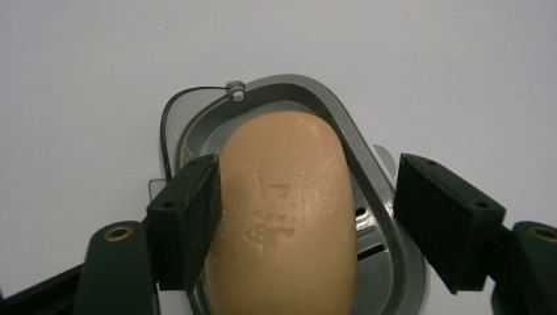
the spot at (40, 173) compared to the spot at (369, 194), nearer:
the spot at (369, 194)
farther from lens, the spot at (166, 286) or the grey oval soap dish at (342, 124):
the grey oval soap dish at (342, 124)
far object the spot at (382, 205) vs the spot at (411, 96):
the spot at (411, 96)
